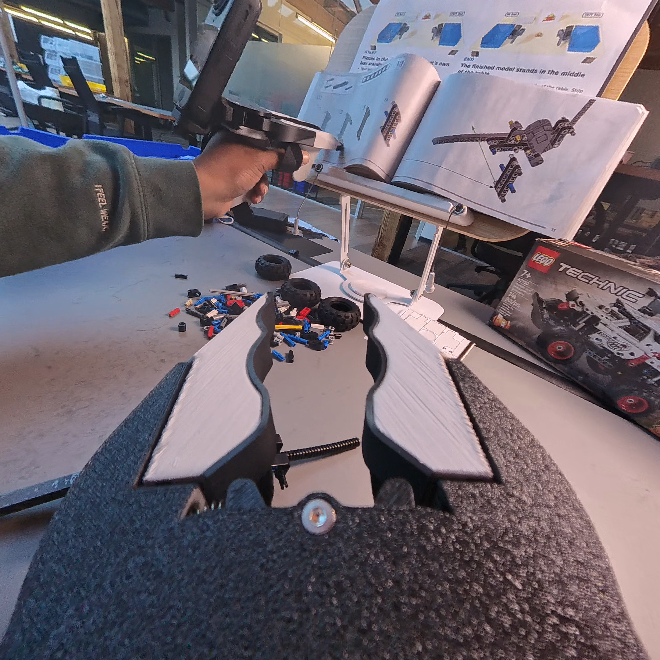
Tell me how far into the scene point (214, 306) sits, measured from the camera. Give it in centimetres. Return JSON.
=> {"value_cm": 35.2}
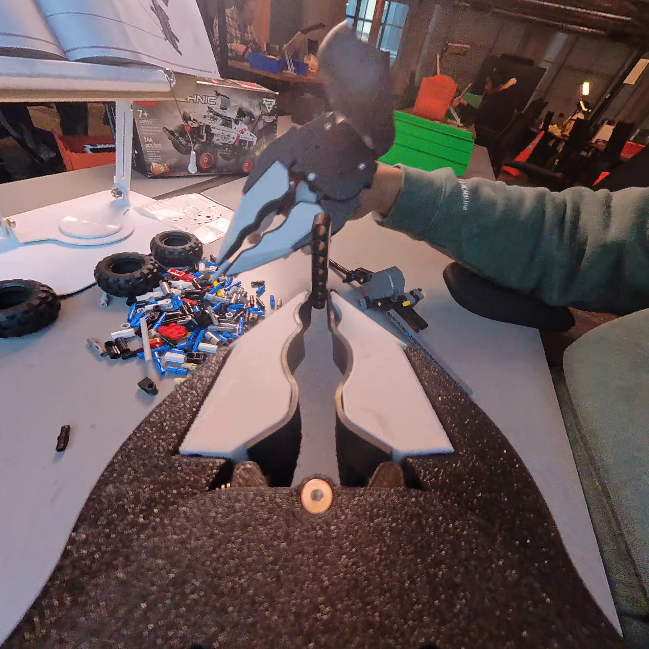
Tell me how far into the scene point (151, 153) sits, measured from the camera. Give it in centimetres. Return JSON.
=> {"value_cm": 46.2}
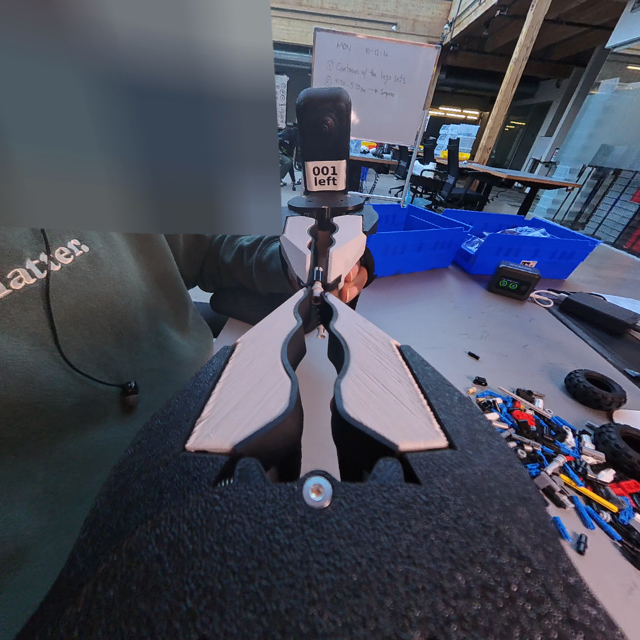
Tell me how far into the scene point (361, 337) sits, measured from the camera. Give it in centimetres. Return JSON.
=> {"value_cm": 10.0}
